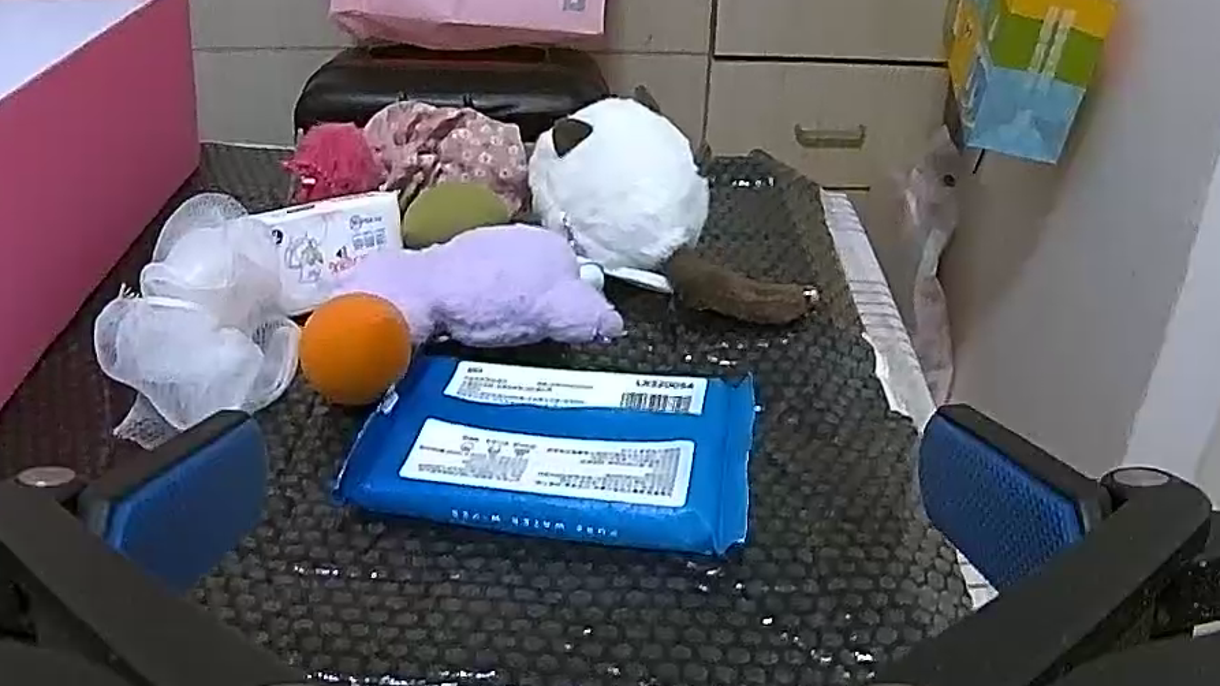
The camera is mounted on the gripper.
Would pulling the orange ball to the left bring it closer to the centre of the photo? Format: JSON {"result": "no"}
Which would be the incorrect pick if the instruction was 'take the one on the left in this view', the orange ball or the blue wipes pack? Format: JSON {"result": "the blue wipes pack"}
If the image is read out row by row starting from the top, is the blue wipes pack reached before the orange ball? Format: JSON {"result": "no"}
